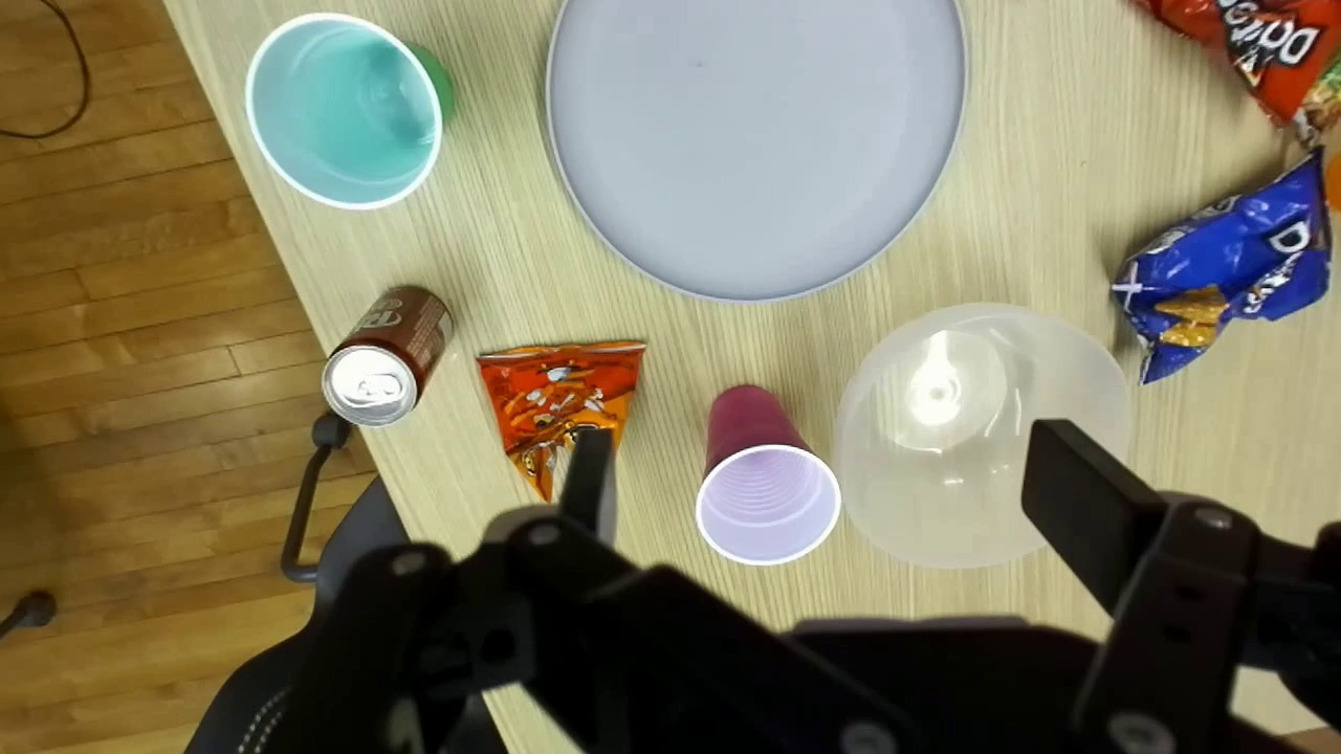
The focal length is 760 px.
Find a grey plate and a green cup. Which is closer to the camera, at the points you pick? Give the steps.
Grey plate: pixel (754, 137), depth ≈ 50.2 cm
Green cup: pixel (346, 116), depth ≈ 45.1 cm
Comparison: 45.1 < 50.2
Answer: green cup
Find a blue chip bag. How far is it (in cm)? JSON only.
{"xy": [1236, 263], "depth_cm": 52.1}
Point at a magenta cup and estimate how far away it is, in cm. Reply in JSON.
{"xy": [757, 433], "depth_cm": 49.3}
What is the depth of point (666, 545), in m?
0.643
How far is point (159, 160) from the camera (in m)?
1.183
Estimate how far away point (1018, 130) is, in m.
0.513
